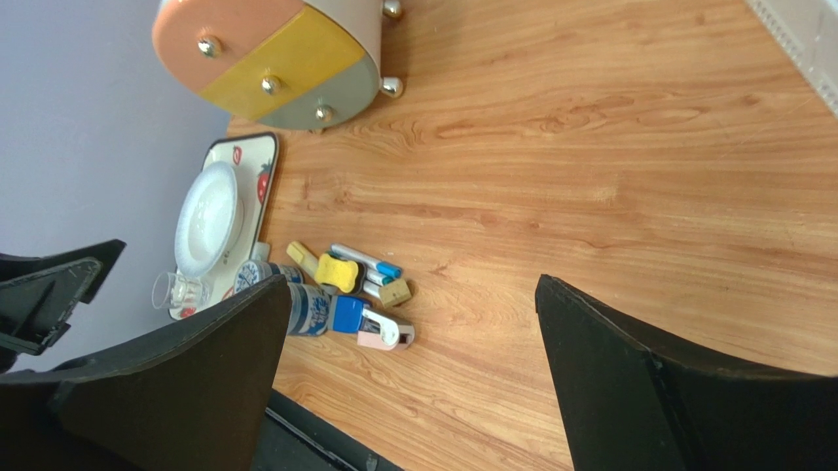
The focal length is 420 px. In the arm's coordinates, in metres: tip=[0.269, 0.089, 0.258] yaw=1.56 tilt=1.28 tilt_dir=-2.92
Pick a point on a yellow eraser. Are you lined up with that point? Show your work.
Yellow eraser: pixel (338, 272)
Spot straight below the gripper: (600, 331)
Error right in the picture ≈ -0.276 m
Error up in the picture ≈ 0.083 m
Picture right, in the arm's axes = (cos(yaw), sin(yaw)) = (cos(1.56), sin(1.56)) = (0.011, 1.000)
Picture up, in the arm's axes = (-sin(yaw), cos(yaw)) = (-1.000, 0.011)
Move = error right * picture right + error up * picture up = -0.276 * (0.011, 1.000) + 0.083 * (-1.000, 0.011) = (-0.086, -0.275) m
New position = tip + move = (0.269, 0.089) + (-0.086, -0.275) = (0.183, -0.186) m
Distance to move = sqrt((-0.086)^2 + (-0.275)^2) = 0.288 m
Lined up (within 0.02 m)? 0.288 >= 0.02, so no
